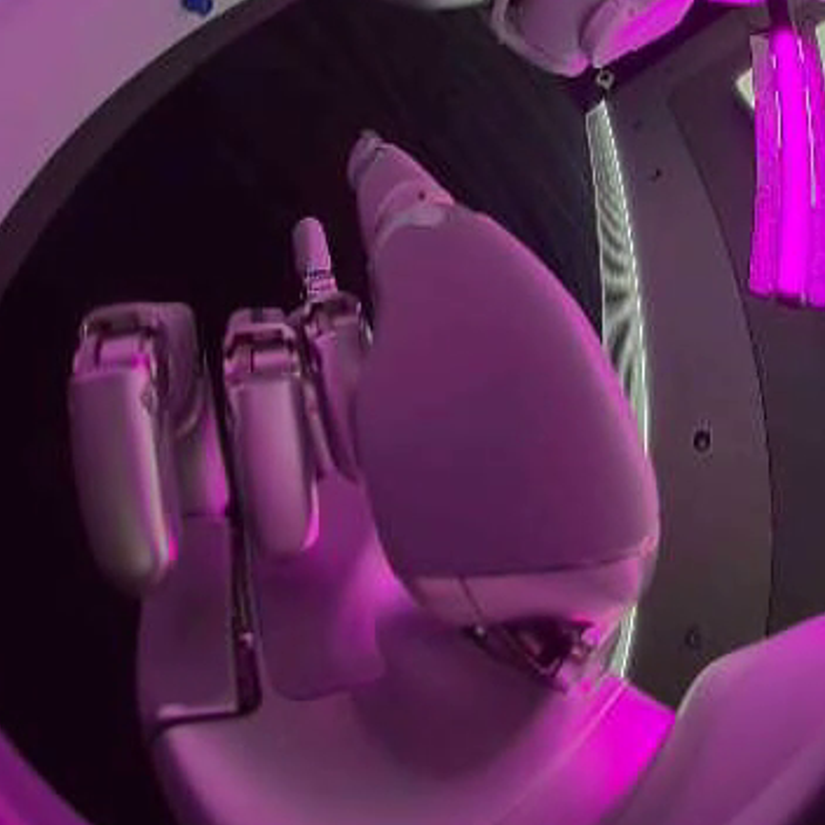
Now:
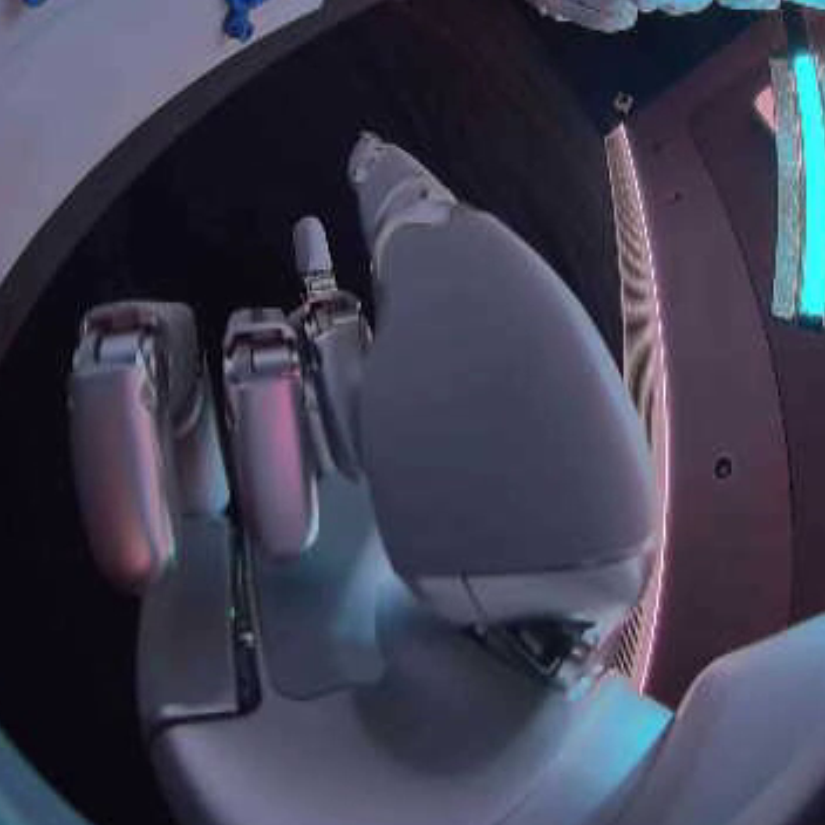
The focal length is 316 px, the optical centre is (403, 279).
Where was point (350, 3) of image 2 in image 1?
out of view
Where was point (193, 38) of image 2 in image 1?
[152, 16]
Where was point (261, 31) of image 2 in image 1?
[222, 5]
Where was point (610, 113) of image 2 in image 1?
[592, 91]
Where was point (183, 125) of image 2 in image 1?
[147, 103]
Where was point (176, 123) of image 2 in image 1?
[140, 100]
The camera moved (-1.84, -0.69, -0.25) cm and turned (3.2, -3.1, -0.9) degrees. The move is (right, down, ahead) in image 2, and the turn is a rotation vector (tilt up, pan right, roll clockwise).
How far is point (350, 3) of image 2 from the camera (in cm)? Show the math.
Same point in image 1: out of view, so can't triangulate
Depth by eye ≈ 41.6 cm
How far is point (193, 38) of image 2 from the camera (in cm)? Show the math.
Same point in image 1: (152, 16)
Lens distortion: too large to triangulate
Depth by eye ≈ 18.2 cm
